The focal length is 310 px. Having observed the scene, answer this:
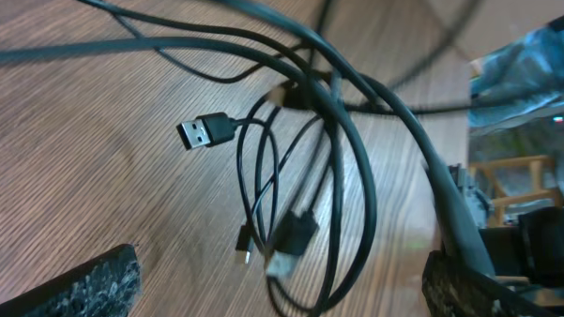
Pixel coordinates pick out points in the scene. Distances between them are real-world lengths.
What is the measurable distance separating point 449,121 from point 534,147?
2.075 m

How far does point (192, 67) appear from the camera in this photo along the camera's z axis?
0.269m

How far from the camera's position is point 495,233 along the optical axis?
39.2cm

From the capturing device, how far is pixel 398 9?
1.877 feet

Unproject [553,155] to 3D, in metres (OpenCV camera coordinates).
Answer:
(1.656, -0.019, 1.820)

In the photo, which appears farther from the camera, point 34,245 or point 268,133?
point 268,133

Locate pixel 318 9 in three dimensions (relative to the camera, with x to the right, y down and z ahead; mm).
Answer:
(50, -203, 411)

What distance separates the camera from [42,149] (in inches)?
7.41

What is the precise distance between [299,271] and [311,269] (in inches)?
0.56

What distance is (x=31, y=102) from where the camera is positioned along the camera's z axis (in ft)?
0.627

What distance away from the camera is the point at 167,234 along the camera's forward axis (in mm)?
218

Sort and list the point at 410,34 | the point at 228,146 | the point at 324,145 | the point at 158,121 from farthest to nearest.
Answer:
1. the point at 410,34
2. the point at 324,145
3. the point at 228,146
4. the point at 158,121

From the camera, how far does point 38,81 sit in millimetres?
196

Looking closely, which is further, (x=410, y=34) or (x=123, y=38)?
(x=410, y=34)

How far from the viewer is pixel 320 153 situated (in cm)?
33.6

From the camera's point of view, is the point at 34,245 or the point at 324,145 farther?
the point at 324,145

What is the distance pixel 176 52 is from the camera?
0.263 m

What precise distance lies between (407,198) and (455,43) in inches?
20.28

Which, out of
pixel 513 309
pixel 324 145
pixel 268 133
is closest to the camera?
pixel 513 309

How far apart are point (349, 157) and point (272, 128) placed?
0.364ft

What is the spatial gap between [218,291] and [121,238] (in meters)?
0.080

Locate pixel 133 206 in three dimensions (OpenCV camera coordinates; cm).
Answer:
(-10.2, 3.3, 21.0)

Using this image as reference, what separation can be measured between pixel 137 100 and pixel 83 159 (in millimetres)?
58
